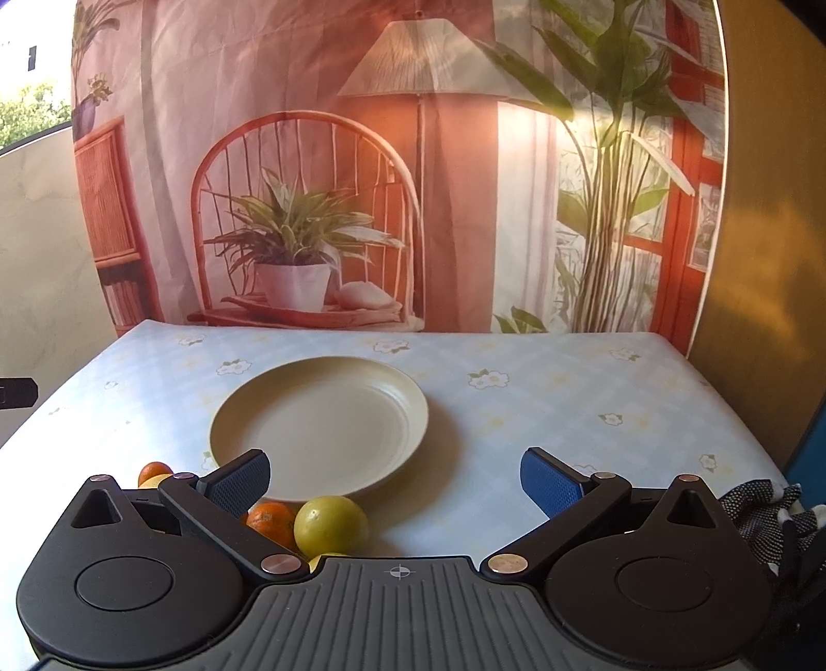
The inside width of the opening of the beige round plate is 7.1 in.
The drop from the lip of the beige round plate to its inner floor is 0.9 in.
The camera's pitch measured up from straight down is 63°.
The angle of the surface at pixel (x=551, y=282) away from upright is 3°.
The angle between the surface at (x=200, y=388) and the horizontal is 0°.
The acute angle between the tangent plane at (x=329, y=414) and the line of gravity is 86°.
